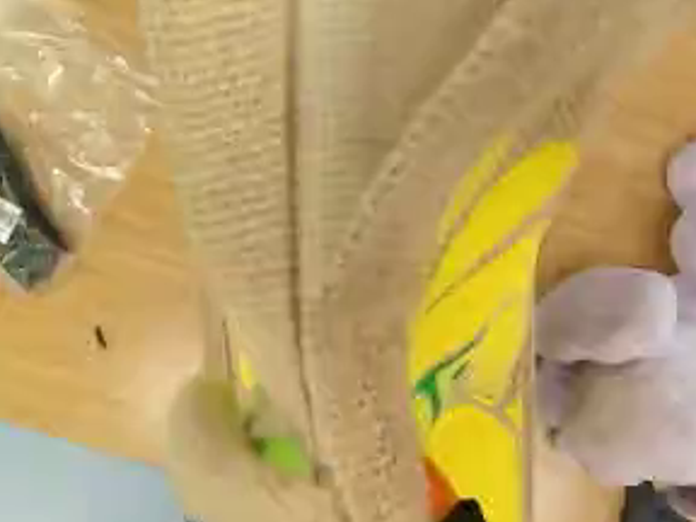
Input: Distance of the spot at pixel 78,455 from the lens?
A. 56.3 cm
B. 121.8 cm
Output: B.
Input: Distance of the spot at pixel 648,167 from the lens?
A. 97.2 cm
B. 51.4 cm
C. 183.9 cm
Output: B.
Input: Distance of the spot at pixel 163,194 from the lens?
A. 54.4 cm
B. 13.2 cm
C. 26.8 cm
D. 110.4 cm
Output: A.
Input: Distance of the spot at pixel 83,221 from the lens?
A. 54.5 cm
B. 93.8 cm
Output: A.
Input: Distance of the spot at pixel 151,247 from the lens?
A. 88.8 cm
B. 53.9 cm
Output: B.
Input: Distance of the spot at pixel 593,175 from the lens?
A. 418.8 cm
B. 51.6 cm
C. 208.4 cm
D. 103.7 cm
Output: B.
